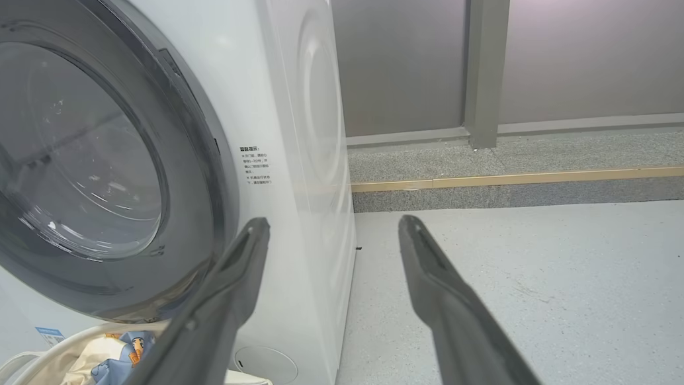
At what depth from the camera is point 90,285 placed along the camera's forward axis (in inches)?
19.20

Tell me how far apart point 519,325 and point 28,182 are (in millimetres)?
952

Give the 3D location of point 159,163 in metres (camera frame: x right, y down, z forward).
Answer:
(-0.224, -0.036, 0.393)

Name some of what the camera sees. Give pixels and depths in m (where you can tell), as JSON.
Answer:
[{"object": "cream basket", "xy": [12, 378]}, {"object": "post", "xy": [489, 40], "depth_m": 1.107}, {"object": "white washing machine", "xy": [296, 106], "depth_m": 0.427}, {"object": "clothes", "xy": [110, 364], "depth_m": 0.450}]

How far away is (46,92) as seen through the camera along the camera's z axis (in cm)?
41.2

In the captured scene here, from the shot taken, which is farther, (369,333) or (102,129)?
(369,333)

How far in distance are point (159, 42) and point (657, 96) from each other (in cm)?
164.0

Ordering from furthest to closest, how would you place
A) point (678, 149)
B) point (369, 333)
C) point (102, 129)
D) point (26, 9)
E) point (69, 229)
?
1. point (678, 149)
2. point (369, 333)
3. point (69, 229)
4. point (102, 129)
5. point (26, 9)

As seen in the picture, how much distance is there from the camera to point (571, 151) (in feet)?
3.828

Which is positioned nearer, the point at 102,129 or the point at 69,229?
the point at 102,129

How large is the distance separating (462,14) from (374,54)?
0.345 meters

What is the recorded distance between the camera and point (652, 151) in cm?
109.1

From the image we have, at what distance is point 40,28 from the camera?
0.342 metres

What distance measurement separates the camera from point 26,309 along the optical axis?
0.609 metres

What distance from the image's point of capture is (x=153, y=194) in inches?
18.32

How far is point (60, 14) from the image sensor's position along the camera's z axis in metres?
0.319

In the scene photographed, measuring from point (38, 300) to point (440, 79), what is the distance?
1.346 m

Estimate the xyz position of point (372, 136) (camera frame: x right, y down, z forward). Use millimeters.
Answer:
(128, -239, 1399)
